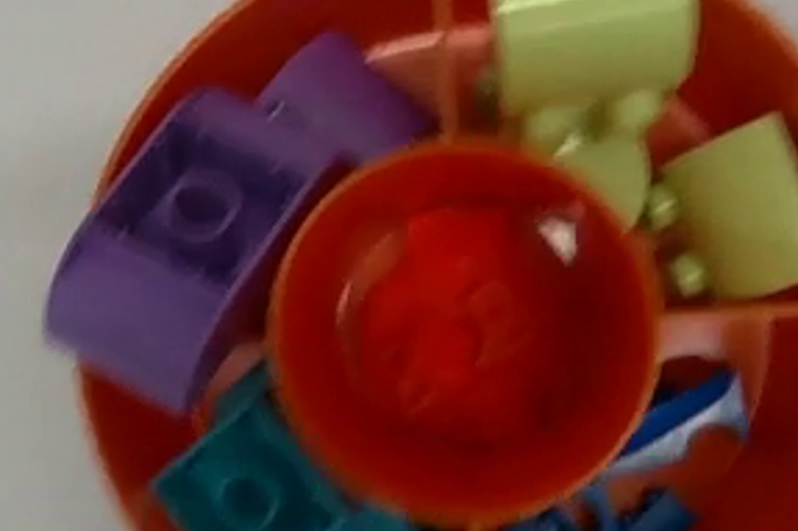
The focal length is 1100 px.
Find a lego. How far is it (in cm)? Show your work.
Position in the image: (165, 271)
Endpoints: (111, 377), (259, 113)
Span in pixels = √((259 − 111)² + (377 − 113)²) = 303 px
True span ≈ 5.8 cm
Depth = focal length × true span / span in pixels = 1100 × 5.8 / 303 = 21.1 cm
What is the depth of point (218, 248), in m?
0.198
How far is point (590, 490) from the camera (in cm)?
24.7
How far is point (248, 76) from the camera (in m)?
0.226
